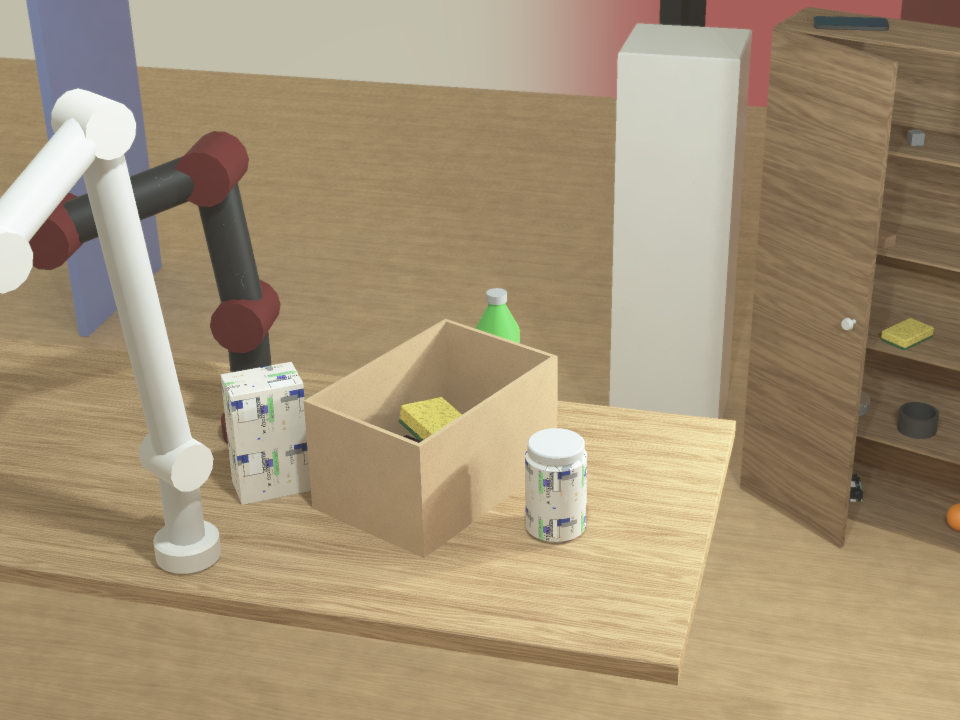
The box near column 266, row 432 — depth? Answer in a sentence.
The camera is 2.10 m from the box near column 266, row 432.
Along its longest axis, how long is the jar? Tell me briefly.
Roughly 0.15 m.
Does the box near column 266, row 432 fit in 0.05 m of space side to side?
no
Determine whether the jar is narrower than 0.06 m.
no
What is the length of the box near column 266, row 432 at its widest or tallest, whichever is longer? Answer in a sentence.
That's around 0.18 m.
